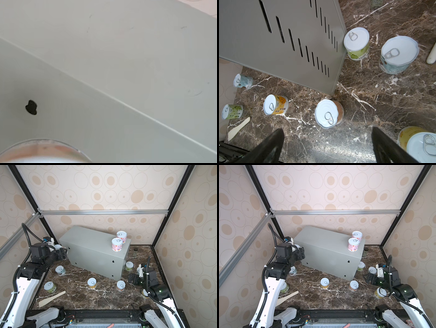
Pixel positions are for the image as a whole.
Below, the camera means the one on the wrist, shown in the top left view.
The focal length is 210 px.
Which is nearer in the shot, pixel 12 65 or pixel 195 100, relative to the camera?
pixel 12 65

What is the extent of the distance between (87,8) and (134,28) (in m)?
0.055

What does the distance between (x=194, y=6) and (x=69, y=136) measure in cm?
49.2

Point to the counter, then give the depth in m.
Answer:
(133, 54), 0.223 m

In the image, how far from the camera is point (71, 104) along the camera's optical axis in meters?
0.194

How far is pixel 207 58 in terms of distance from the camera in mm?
270

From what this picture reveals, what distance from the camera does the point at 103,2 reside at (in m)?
0.259

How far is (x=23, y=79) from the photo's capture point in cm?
18.9

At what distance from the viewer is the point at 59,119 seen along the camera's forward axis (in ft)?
0.700

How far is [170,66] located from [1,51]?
16.3 centimetres

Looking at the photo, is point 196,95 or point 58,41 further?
point 196,95

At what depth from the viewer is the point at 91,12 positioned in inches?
9.32

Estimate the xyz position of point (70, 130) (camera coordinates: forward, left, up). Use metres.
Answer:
(0.220, 0.041, -0.048)

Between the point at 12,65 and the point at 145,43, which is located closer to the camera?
the point at 12,65

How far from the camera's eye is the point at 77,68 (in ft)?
0.592

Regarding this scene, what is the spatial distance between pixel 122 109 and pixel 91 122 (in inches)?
1.42

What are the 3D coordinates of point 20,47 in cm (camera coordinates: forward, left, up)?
(16.5, 7.3, 2.7)

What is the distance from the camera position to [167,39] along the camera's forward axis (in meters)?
0.263
